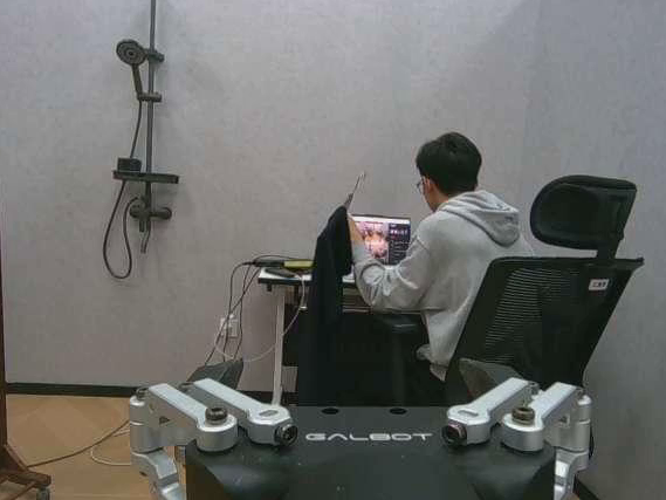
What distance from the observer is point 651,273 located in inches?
57.99

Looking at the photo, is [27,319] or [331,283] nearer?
[331,283]

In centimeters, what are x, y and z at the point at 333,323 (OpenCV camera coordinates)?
(0.0, 21.9, 135.3)

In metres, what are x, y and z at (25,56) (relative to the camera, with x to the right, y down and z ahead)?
(-1.435, -0.901, 2.143)

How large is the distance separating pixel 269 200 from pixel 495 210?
4.104ft

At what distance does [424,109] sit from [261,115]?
0.807 metres

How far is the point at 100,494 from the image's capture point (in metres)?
1.563

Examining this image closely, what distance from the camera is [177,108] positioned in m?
2.220

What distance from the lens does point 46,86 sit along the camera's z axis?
2163 mm

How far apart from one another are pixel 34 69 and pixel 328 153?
1432 mm

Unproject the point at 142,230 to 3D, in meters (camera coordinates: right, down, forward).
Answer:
(-0.910, -0.094, 2.187)

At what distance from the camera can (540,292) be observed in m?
1.099

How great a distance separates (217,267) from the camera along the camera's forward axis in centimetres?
231.0

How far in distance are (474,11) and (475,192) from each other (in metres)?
1.376

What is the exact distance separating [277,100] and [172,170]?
618mm

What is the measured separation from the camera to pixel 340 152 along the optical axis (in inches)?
90.55

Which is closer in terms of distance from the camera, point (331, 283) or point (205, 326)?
point (331, 283)

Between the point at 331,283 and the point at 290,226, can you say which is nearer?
the point at 331,283

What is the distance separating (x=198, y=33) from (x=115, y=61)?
0.414 m

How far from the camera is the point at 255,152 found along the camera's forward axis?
226.9 cm

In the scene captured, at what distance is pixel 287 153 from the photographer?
2280mm
